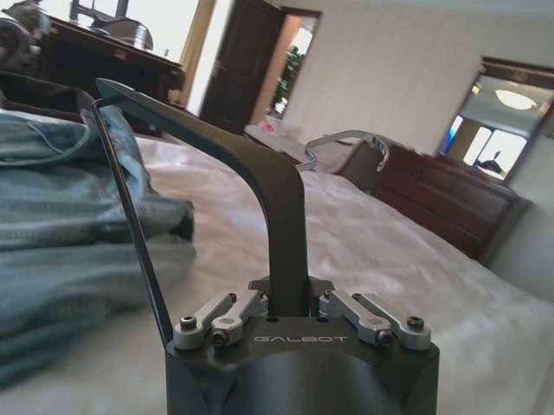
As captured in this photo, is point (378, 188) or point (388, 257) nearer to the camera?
point (388, 257)

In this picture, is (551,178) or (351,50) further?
(351,50)

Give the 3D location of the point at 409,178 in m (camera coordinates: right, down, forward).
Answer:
(1.256, -0.289, 3.117)

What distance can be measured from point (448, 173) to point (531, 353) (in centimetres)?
251.9

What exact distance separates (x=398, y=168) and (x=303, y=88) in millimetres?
2150

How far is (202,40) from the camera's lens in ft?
16.289

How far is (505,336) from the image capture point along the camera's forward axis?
26.16 inches

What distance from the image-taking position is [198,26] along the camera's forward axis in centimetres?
485.0

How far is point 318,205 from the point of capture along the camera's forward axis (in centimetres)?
121.6

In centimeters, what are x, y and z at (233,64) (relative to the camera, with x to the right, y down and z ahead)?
(-59.6, -220.1, 510.0)

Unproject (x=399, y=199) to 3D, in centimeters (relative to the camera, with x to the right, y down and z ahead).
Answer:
(118.7, -9.9, 316.9)

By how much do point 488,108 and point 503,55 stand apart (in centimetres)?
47.6

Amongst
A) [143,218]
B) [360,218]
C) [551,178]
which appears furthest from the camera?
[551,178]

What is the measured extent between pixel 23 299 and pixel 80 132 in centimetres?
57.6

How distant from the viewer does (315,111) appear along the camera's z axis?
4553 millimetres

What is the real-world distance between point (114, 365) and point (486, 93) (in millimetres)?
3651

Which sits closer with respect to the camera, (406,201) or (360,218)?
(360,218)

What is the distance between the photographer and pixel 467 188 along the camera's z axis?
2.755 metres

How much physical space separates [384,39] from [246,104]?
2.385 m

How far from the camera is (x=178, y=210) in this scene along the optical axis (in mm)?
587

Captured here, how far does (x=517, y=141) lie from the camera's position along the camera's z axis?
2889mm

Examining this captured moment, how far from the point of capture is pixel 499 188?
102.22 inches

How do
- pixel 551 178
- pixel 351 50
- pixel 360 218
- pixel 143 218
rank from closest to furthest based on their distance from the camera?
pixel 143 218 < pixel 360 218 < pixel 551 178 < pixel 351 50
